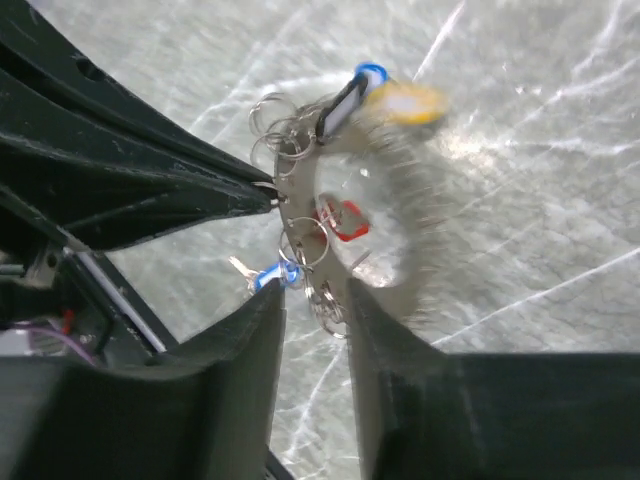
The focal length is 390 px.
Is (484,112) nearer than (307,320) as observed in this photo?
Yes

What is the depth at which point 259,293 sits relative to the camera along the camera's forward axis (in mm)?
125

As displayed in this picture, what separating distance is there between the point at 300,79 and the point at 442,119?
12.8cm

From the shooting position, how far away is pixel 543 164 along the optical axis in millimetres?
256

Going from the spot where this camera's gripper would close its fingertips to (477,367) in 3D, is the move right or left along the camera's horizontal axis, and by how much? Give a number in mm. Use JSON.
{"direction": "right", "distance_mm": 18}

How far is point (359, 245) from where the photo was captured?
0.315 meters

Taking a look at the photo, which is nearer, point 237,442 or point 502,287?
point 237,442

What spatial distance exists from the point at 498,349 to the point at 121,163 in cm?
25.5

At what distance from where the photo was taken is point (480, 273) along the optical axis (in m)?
0.275

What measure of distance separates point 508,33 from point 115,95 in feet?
0.822

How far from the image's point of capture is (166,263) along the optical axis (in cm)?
41.4

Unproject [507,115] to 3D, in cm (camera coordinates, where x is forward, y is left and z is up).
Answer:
(26.4, -12.2, 8.3)

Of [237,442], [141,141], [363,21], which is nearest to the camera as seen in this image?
[237,442]

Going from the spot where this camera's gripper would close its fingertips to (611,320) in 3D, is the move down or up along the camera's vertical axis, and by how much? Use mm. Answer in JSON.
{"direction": "down", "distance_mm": 33}

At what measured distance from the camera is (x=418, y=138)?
292 millimetres

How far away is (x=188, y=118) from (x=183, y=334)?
22.1 centimetres

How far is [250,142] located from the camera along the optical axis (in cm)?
36.1

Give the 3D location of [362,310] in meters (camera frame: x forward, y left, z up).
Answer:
(0.107, -0.010, -0.020)

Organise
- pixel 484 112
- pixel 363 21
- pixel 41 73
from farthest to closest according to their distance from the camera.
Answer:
pixel 363 21
pixel 484 112
pixel 41 73

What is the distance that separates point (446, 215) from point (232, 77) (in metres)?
0.237

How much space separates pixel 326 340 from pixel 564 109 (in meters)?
0.241

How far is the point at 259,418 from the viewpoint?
0.094 meters

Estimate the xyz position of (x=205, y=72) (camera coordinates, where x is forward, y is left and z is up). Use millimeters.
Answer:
(383, 120, 163)

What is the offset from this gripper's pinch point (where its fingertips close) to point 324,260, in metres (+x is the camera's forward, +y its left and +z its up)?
(0.030, -0.004, 0.008)

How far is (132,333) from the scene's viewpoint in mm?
439

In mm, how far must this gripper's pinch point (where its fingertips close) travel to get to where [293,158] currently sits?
52

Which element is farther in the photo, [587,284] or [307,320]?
[307,320]
